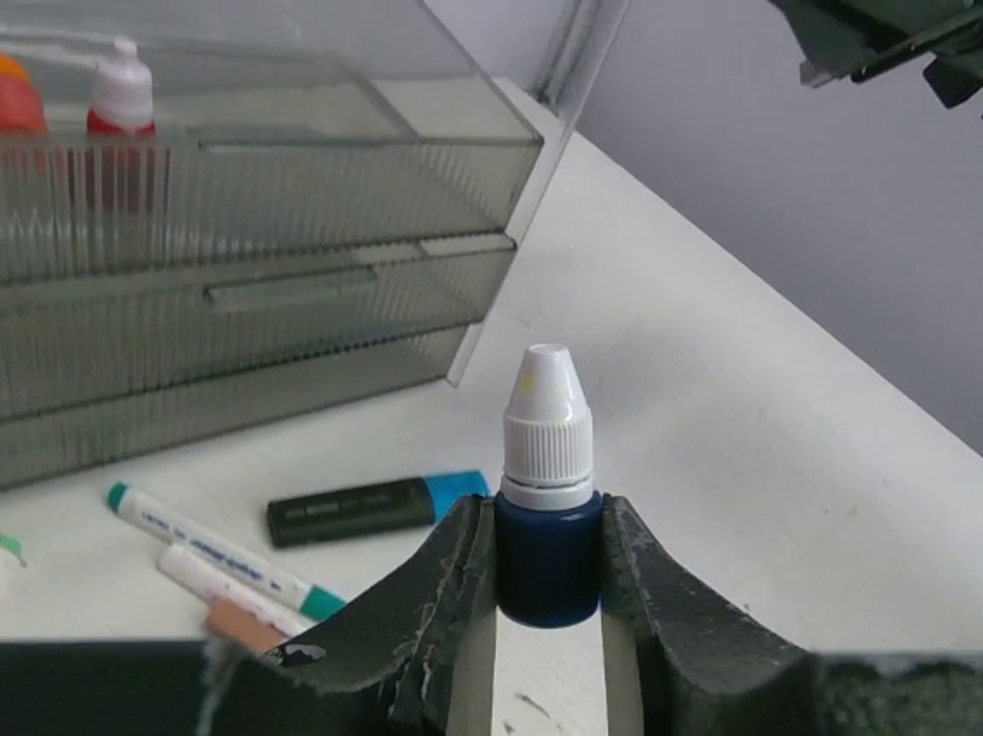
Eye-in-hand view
Query: Which vertical edge of the picture, right or left, is nearest to the orange bottle at [7, 99]?
(A) left
(B) right
Result: (A) left
Query: Would moving the orange bottle at [7, 99] rightward in the camera view bring it horizontally closer to the white cap at [546, 484]?
(A) no
(B) yes
Result: (B) yes
Query: Suppose a person claims the orange bottle at [7, 99] is closer to the lens than the white cap at [546, 484]. Is that person right or wrong?
(A) right
(B) wrong
Result: (B) wrong
